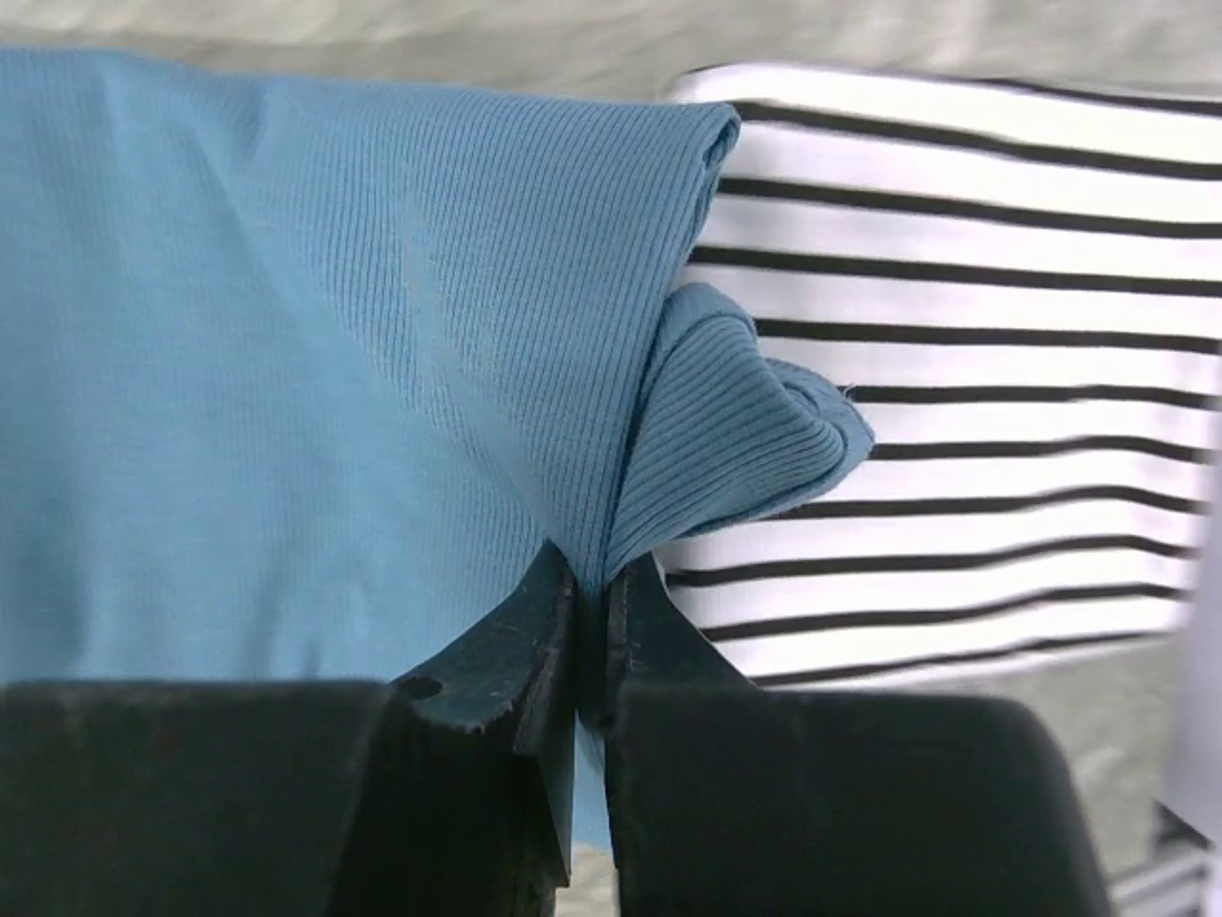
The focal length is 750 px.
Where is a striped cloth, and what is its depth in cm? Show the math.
Location: (990, 256)
Edge pixels: (935, 677), (949, 81)
Apparent size = sqrt((949 - 935)^2 + (677 - 81)^2) = 596 px
True size: about 21.7 cm
Distance = focal length * true size / apparent size = 750 * 21.7 / 596 = 27.3 cm
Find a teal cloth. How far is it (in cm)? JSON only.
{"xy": [346, 342], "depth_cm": 16.3}
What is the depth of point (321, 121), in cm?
15.1
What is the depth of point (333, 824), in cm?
3.0
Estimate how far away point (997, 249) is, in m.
0.250
